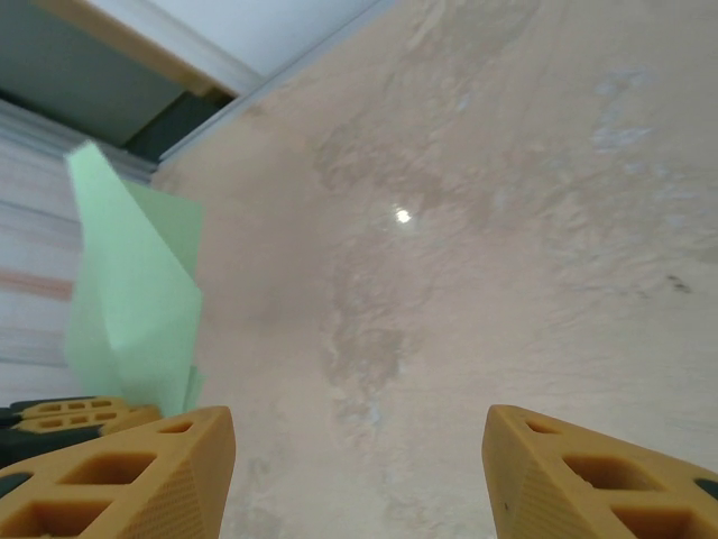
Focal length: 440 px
[INFO] the point at (625, 49) camera range: 278 mm
[INFO] distance from the point at (625, 49) to the point at (139, 489): 341 mm
[INFO] the point at (579, 317) ↔ the point at (228, 228) distance: 433 mm
[INFO] depth reading for the point at (617, 173): 263 mm
[INFO] range the point at (393, 76) to the point at (307, 110): 126 mm
[INFO] the point at (579, 317) depth estimate: 258 mm
